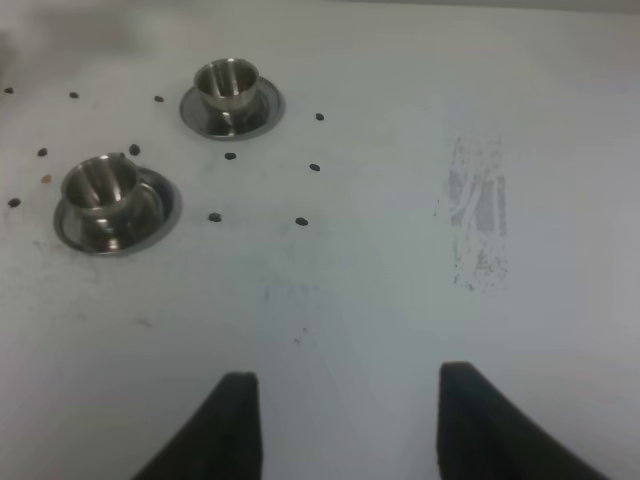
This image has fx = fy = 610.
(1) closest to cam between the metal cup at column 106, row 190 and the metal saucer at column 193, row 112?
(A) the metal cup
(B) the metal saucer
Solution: (A) the metal cup
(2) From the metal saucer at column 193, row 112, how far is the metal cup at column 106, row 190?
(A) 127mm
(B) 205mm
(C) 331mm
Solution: (A) 127mm
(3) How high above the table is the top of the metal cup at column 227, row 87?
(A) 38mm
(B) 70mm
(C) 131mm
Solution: (A) 38mm
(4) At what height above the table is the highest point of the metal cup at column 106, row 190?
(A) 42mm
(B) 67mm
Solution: (A) 42mm
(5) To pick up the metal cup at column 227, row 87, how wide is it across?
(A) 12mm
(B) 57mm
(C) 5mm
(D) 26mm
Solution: (B) 57mm
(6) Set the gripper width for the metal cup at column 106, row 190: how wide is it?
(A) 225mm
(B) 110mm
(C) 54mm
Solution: (C) 54mm
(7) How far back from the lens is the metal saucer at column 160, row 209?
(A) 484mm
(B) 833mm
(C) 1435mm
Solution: (A) 484mm
